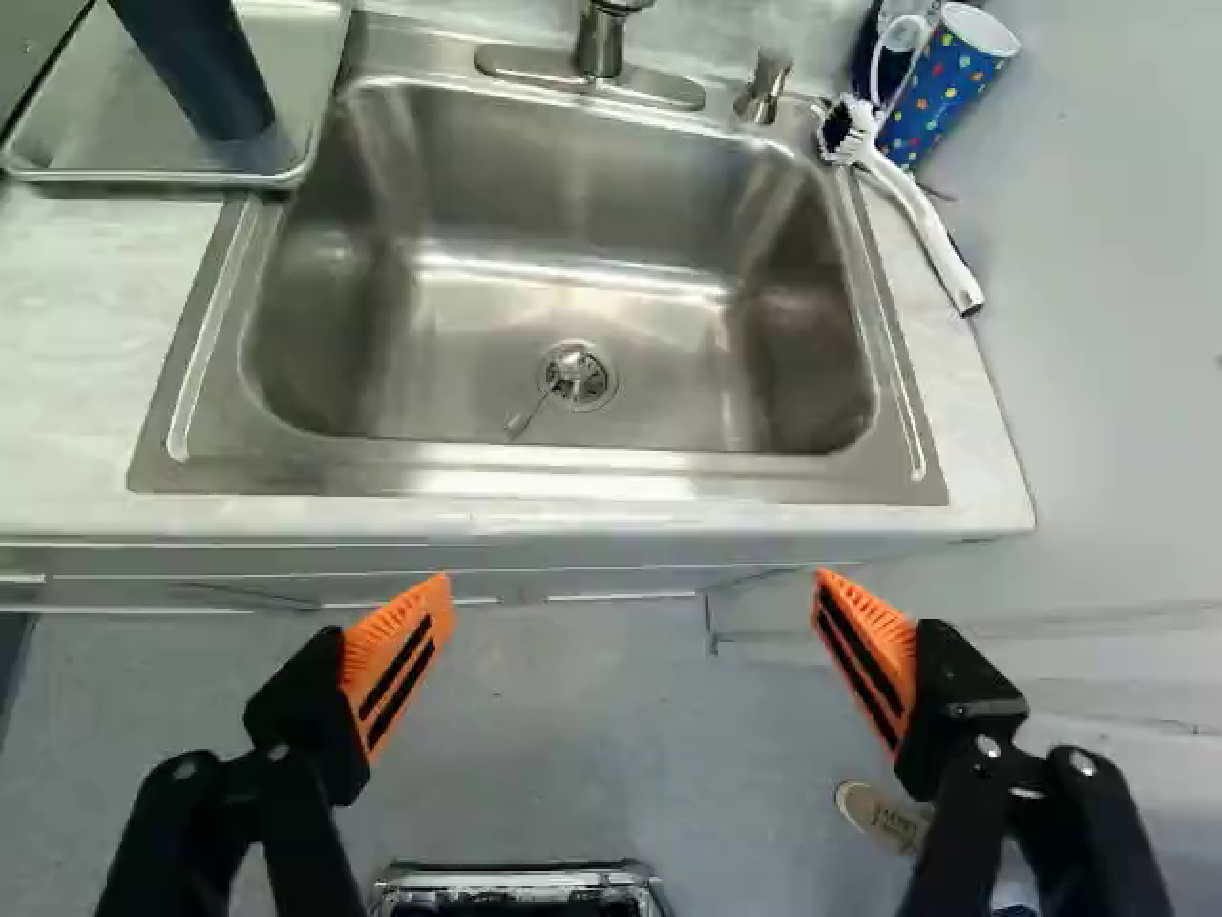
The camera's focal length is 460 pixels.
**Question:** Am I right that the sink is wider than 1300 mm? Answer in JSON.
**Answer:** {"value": false}

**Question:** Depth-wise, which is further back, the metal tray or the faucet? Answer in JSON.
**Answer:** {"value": "faucet"}

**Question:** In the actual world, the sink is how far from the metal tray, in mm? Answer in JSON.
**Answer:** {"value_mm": 452}

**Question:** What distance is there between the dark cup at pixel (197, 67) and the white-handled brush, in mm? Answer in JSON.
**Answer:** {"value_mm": 686}

